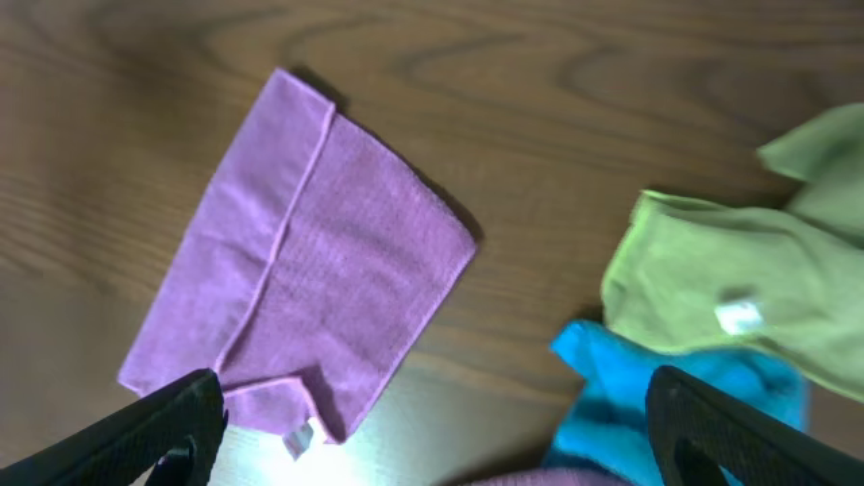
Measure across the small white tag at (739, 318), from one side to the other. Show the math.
Actual span: about 2.2 cm
Opposite edges: (734, 301), (744, 332)
Span in pixels = sqrt((744 - 734)^2 + (332 - 301)^2) = 33 px
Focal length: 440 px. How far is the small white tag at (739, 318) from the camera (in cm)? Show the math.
Distance from the camera = focal length * actual span / span in pixels = 440 * 2.2 / 33 = 29.3 cm
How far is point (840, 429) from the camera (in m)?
0.303
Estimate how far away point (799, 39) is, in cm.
32.0
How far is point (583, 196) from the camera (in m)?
0.339
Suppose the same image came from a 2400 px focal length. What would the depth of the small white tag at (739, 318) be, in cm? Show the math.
Distance from the camera = focal length * actual span / span in pixels = 2400 * 2.2 / 33 = 160.0 cm
